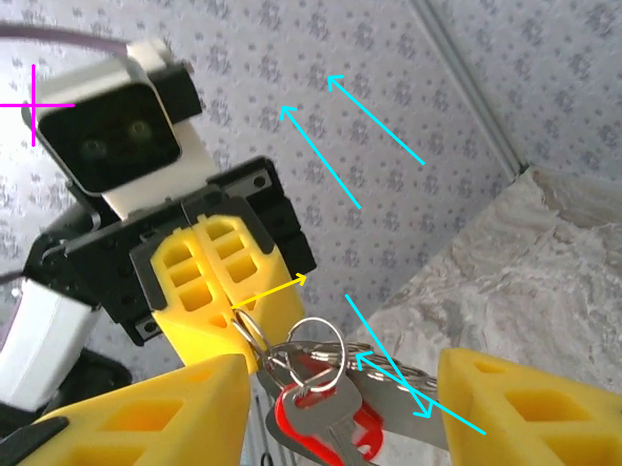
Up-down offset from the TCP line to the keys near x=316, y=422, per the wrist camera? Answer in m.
Down by 0.044 m

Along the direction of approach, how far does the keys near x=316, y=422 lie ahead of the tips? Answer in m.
Roughly 0.020 m

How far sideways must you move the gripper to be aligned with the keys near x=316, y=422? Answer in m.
Left by 0.008 m

